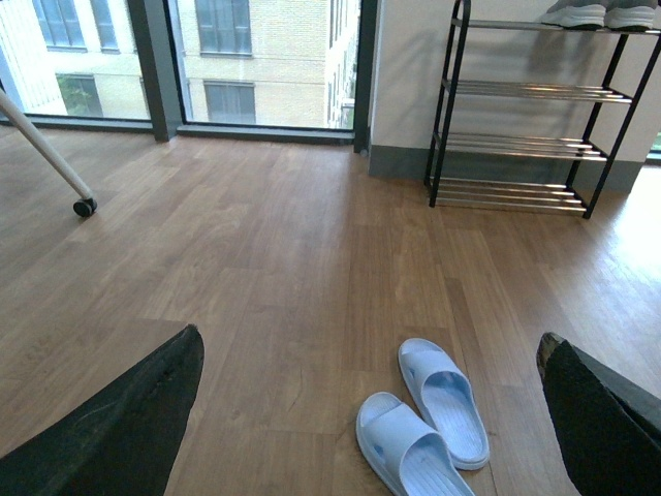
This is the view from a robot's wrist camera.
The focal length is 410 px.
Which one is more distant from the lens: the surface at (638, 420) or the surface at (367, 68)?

surface at (367, 68)

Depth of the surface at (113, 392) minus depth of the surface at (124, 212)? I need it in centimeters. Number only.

-113.8

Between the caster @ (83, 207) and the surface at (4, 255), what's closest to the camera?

surface at (4, 255)

